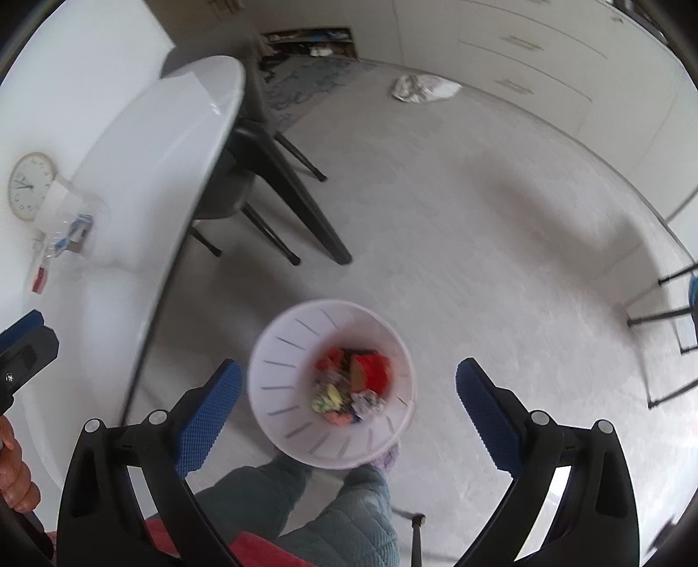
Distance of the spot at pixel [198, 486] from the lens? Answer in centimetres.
81.6cm
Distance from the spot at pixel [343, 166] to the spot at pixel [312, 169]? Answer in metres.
0.146m
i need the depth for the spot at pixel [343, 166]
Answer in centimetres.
115.3cm
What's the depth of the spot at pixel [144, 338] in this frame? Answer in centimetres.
19.6cm
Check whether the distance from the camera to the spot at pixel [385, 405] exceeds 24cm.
yes
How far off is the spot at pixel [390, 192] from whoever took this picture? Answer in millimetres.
1057mm
